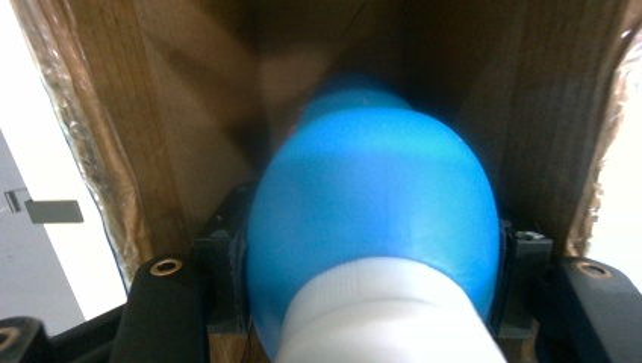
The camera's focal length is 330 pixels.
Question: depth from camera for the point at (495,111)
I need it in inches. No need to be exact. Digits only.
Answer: 4

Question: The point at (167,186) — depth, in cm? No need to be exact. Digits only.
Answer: 9

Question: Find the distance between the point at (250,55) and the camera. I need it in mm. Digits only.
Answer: 183

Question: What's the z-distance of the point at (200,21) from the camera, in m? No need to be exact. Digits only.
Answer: 0.11

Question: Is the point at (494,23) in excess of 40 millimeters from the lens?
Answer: Yes.

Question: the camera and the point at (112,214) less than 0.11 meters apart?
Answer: Yes.

